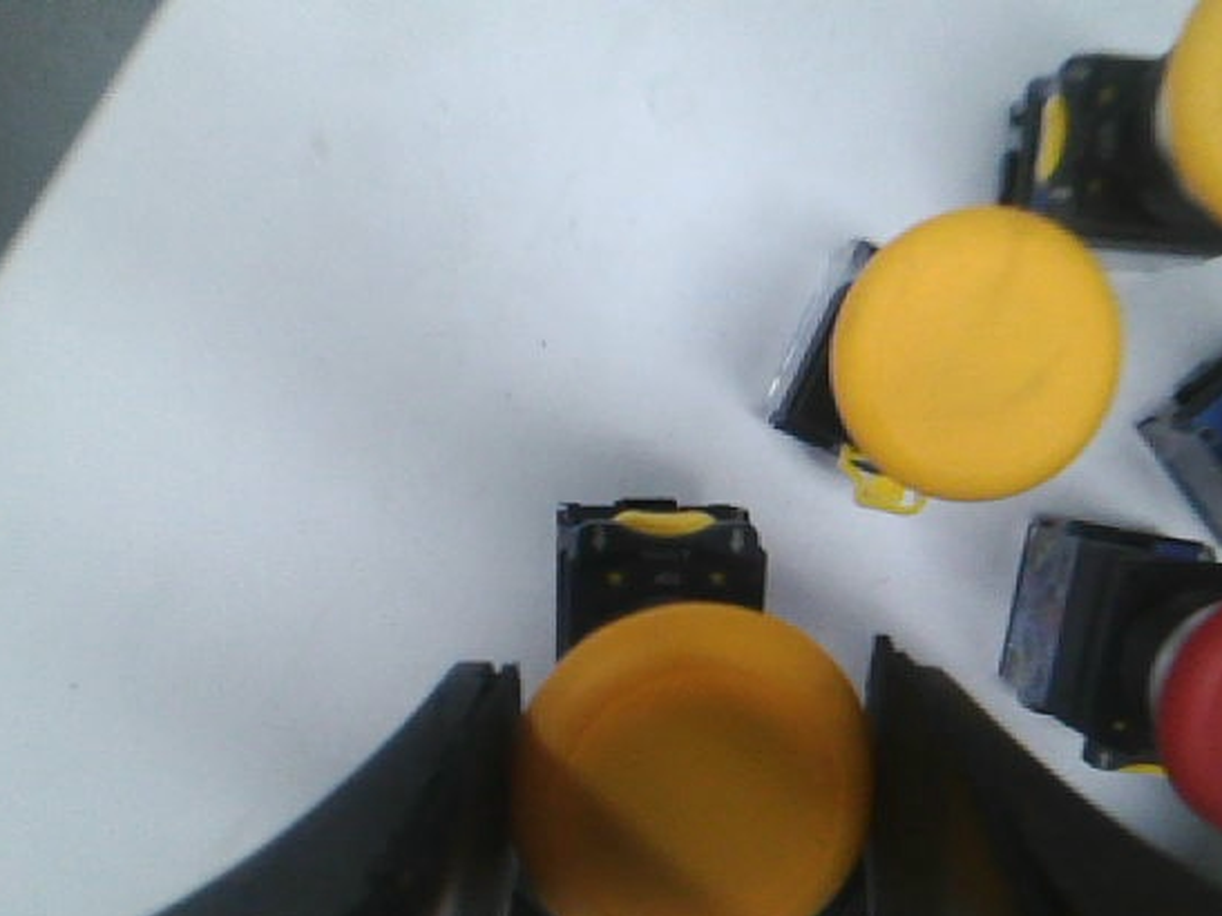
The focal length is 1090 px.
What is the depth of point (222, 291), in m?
0.21
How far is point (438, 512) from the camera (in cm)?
21.7
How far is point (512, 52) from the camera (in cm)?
20.8
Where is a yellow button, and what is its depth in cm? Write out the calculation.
Pixel: (975, 363)
Edge pixels: (976, 208), (976, 499)
Apparent span = 499 − 208 = 291 px
Real span ≈ 3.8 cm
Distance = focal length × real span ÷ apparent span = 1090 × 3.8 ÷ 291 = 14.2 cm
